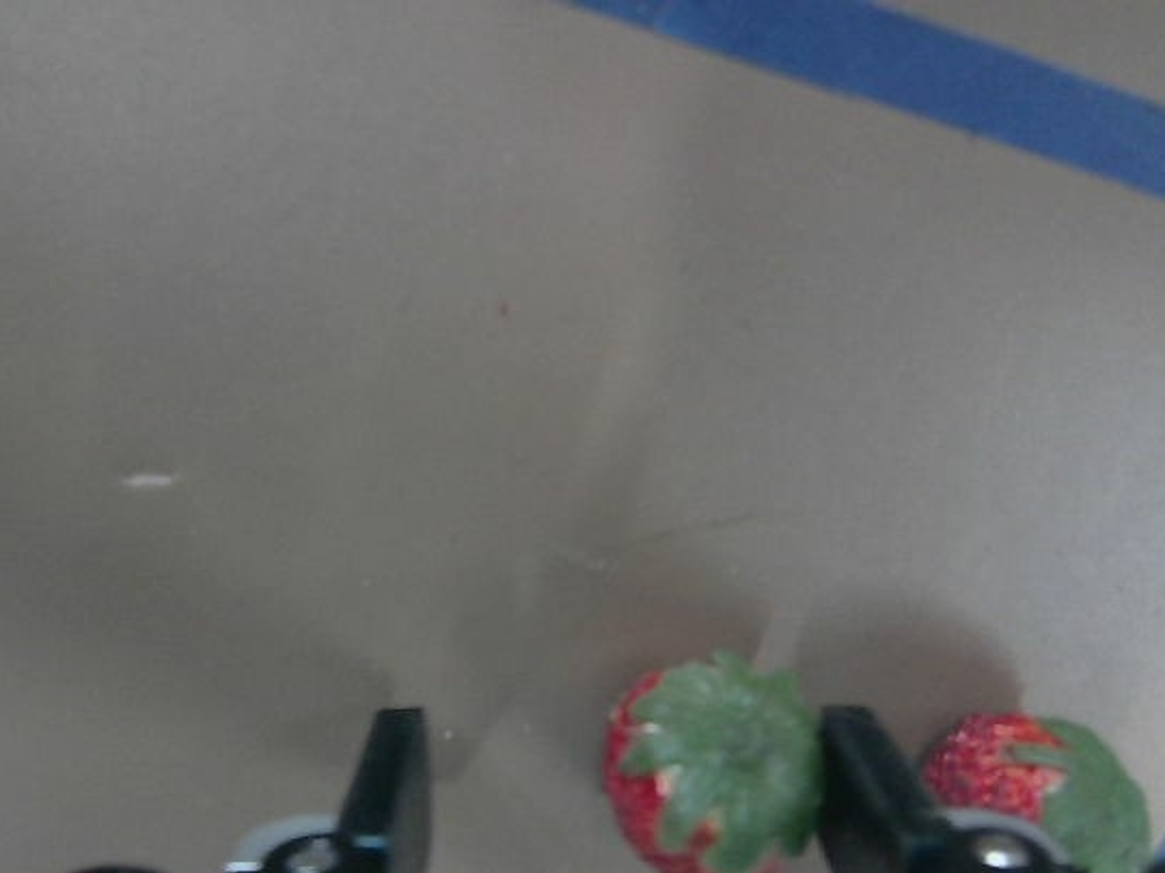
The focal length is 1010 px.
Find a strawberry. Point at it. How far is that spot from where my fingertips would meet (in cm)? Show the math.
Where the fingertips would meet: at (623, 759), depth ≈ 15.9 cm
Strawberry: at (713, 744), depth ≈ 13.2 cm
Ahead = object depth − fingertip depth = 13.2 − 15.9 = -2.7 cm
Right of the fingertips ≈ 1.0 cm
Down from the fingertips ≈ -0.8 cm
Straight-line distance = √(ahead² + right² + down²) = √((-2.7)² + 1.0² + (-0.8)²) = 3.0 cm
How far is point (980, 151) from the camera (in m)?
0.123
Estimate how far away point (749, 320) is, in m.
0.129
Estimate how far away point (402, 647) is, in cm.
14.5
